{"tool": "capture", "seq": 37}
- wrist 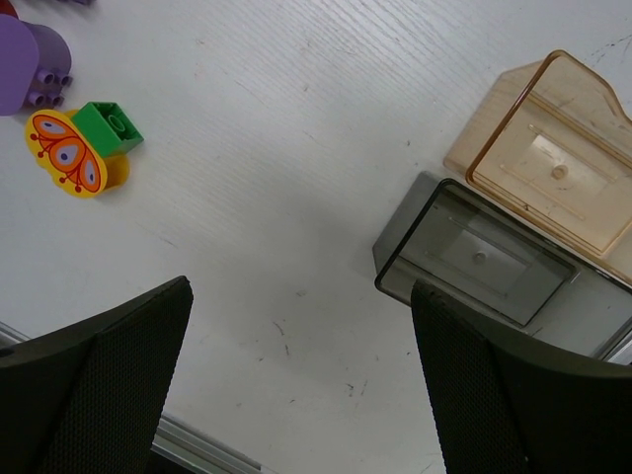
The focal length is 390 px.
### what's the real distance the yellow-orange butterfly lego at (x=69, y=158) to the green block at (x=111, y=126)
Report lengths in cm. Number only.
3.6

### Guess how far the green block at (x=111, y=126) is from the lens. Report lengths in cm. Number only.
25.9

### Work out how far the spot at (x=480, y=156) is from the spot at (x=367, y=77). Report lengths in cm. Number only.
9.9

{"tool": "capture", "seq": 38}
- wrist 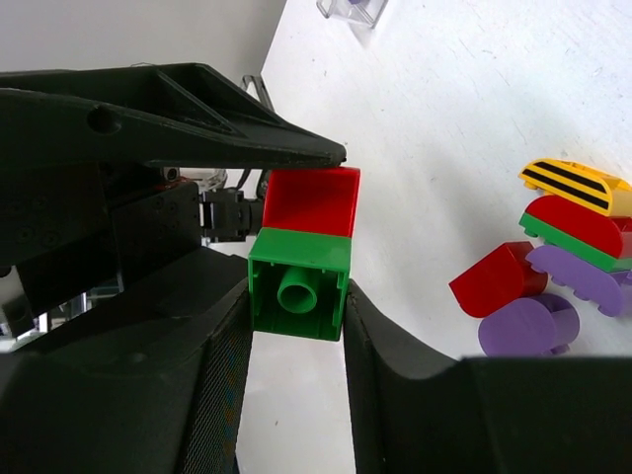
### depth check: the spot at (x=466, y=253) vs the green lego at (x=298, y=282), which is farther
spot at (x=466, y=253)

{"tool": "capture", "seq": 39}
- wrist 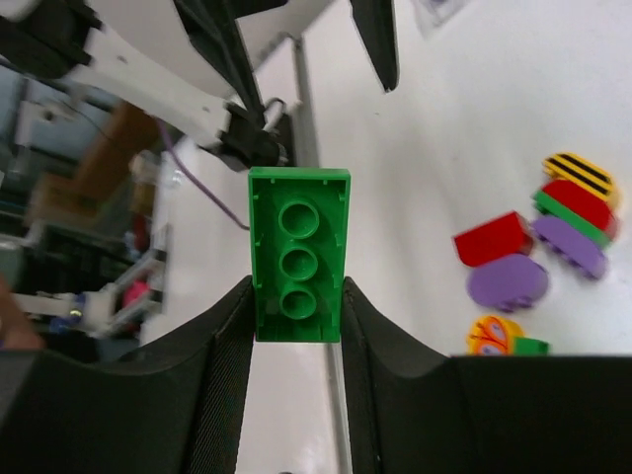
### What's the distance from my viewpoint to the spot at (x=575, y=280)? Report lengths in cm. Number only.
32.6

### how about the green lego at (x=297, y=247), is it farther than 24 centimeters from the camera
No

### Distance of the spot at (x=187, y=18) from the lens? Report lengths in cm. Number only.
19.5

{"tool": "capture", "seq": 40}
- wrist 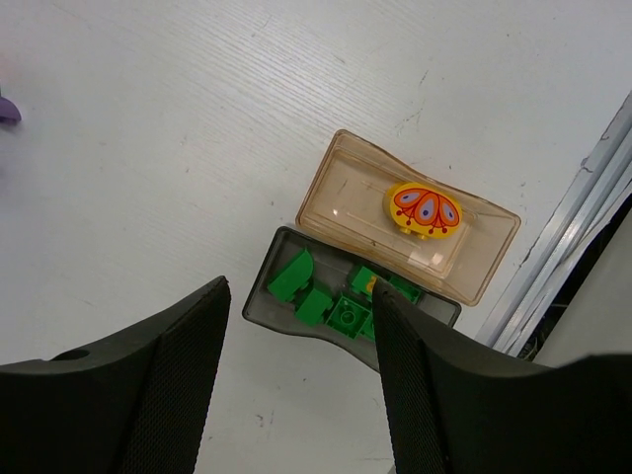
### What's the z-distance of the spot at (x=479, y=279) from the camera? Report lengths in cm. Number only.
31.7

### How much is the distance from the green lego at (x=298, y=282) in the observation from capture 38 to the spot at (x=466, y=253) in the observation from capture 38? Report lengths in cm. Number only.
26.3

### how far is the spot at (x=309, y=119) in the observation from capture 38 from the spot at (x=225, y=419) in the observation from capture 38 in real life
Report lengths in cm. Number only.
53.9

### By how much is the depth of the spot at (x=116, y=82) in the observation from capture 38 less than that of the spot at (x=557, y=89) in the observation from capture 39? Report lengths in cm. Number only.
24.1

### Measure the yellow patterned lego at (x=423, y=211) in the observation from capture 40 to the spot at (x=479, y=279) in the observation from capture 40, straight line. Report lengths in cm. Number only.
7.2

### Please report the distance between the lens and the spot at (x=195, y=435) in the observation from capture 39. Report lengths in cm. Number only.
7.0

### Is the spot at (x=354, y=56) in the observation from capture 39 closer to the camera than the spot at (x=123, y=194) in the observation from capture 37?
No

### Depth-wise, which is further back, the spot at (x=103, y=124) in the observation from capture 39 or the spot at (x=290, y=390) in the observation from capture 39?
spot at (x=103, y=124) in the observation from capture 39

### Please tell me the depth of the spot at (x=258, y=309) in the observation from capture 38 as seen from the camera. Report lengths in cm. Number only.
13.7

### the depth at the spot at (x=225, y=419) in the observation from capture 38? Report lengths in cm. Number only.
9.4

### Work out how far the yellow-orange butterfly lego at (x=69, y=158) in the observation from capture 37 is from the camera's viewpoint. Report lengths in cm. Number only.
26.0

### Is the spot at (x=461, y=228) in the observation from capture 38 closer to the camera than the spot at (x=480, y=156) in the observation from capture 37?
No

